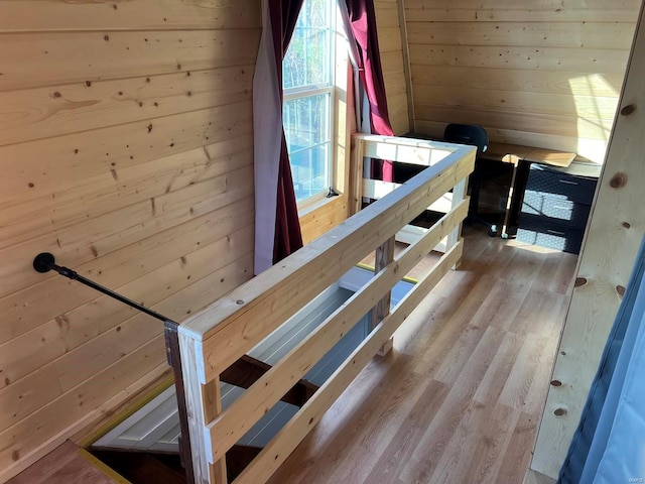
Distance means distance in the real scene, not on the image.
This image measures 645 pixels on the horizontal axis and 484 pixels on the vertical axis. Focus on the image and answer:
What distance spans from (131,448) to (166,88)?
1478 millimetres

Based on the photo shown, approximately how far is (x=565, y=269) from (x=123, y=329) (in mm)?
2829

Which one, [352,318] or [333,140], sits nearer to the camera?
[352,318]

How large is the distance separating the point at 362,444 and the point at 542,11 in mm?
2754

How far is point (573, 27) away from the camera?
10.0 feet

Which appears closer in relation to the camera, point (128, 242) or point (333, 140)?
point (128, 242)

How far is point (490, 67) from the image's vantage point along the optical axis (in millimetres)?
3539

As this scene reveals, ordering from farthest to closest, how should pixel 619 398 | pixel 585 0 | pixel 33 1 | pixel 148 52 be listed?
1. pixel 585 0
2. pixel 148 52
3. pixel 33 1
4. pixel 619 398

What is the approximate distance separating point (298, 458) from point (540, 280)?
2099mm

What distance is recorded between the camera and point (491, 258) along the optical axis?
3.54m

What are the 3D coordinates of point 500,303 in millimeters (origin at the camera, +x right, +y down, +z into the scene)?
(1068, 366, 2967)

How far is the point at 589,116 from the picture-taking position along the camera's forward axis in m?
3.45

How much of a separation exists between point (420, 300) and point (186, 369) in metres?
1.73

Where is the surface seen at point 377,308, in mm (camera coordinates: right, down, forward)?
(258, 310, 2322)

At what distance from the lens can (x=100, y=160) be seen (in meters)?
1.79

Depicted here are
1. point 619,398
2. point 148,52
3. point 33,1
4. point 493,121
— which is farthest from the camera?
point 493,121

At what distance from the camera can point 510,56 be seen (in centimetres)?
340

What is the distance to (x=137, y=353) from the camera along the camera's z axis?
2.17m

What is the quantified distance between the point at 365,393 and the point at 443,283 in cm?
119

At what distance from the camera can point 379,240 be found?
198 cm

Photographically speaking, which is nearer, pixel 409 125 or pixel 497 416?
pixel 497 416

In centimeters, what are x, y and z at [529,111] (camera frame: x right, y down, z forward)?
(154, -97, 366)

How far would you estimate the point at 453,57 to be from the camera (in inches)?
142
